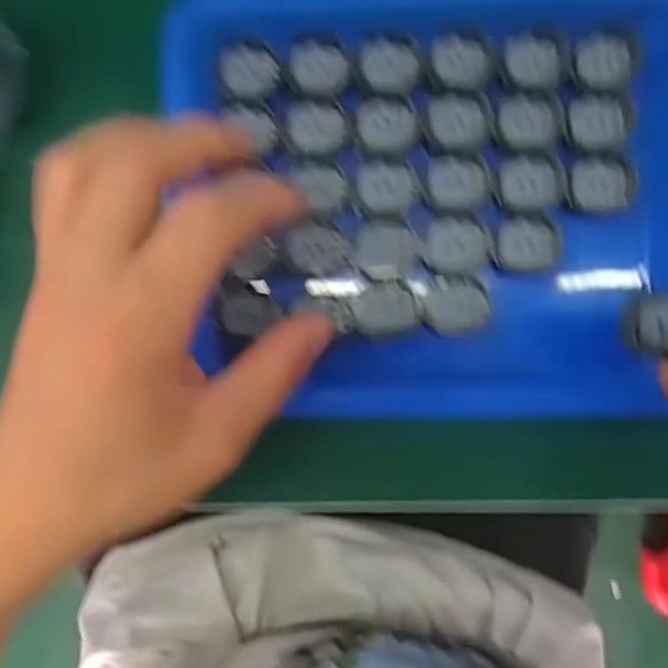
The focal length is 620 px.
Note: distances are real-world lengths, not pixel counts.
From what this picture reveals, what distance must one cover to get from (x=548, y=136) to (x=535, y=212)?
0.106ft

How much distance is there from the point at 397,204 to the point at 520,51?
0.08m

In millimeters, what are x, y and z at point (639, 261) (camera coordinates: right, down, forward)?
(125, -30, 253)

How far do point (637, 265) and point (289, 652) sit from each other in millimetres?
238

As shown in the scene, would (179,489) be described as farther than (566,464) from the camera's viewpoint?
No

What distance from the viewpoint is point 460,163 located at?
26.4cm

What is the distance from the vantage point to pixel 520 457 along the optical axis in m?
0.29

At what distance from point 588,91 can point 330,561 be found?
0.29m

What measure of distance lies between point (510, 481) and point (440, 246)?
0.387 ft

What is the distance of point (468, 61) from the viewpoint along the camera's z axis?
0.26 metres

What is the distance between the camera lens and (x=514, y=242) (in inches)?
10.35

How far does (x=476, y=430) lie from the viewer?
0.30m

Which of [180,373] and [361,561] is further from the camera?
[361,561]

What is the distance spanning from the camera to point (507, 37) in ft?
0.85

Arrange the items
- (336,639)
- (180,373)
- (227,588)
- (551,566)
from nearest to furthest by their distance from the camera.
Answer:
1. (180,373)
2. (336,639)
3. (227,588)
4. (551,566)

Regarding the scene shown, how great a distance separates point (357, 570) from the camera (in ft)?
1.24

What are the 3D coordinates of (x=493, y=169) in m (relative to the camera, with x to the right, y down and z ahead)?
(0.068, -0.070, 0.263)

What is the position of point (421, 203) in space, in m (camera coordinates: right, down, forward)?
(0.037, -0.056, 0.263)

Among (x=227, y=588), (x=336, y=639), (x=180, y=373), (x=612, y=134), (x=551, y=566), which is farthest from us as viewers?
(x=551, y=566)

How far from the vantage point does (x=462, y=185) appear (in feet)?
0.86

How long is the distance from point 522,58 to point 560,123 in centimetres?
3.2

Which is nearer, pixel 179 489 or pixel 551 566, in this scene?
pixel 179 489

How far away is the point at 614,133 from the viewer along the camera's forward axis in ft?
0.85
